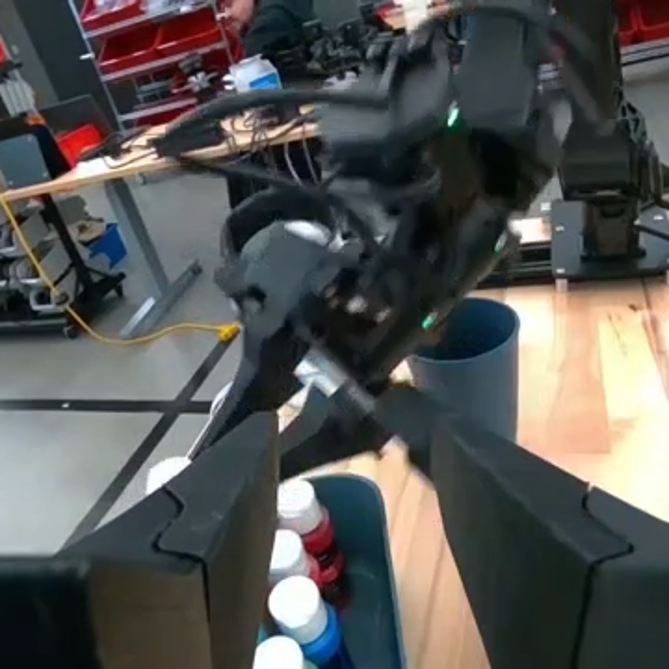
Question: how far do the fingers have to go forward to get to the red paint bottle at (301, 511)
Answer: That'd be 20.5 cm.

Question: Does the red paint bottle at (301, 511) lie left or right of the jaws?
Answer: Left, that's it.

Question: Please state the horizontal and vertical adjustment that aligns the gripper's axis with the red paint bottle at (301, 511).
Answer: Shift 1.2 cm left and 16.3 cm down.

